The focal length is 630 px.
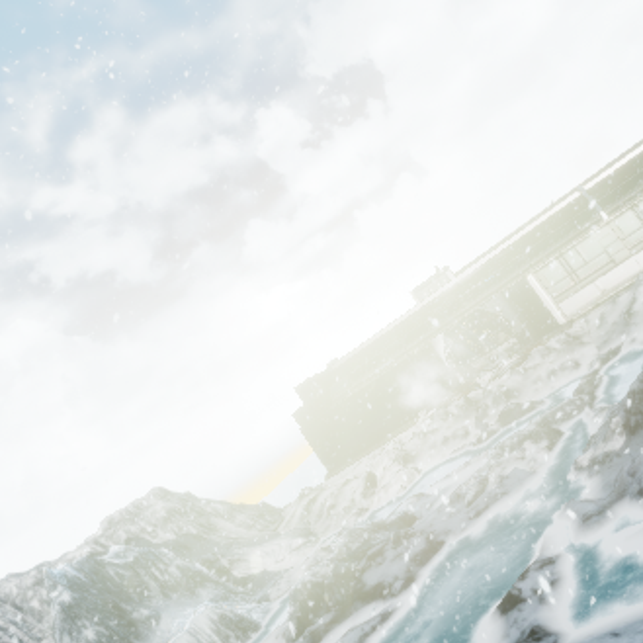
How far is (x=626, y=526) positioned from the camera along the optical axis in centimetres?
1089

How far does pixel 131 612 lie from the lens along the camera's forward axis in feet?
74.8

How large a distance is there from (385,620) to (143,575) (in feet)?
47.3

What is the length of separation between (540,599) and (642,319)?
14977 mm

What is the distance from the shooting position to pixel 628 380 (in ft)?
62.6

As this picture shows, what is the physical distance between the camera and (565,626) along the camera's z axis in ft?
30.7

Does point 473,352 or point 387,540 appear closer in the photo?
point 387,540

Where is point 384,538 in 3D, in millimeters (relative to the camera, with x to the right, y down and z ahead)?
(1795, 6149, 17710)

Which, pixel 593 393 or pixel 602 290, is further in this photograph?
pixel 602 290

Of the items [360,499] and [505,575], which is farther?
[360,499]

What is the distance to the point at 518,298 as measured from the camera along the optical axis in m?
28.2

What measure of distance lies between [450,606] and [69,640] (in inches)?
609

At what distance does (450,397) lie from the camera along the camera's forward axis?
2919cm

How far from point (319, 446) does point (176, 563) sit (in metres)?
10.3

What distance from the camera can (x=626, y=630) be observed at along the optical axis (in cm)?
803

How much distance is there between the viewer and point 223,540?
2826 cm

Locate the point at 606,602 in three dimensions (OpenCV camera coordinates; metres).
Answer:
(4.35, 4.29, 9.45)

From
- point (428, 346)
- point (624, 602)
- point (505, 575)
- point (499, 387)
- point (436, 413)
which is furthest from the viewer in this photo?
point (428, 346)

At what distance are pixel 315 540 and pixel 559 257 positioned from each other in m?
15.9

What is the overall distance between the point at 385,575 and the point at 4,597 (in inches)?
740

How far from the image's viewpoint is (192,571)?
956 inches

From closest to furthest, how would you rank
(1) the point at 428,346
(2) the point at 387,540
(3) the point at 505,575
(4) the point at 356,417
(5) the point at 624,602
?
(5) the point at 624,602 → (3) the point at 505,575 → (2) the point at 387,540 → (1) the point at 428,346 → (4) the point at 356,417

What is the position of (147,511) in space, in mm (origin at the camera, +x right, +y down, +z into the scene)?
(-8149, 8967, 29844)
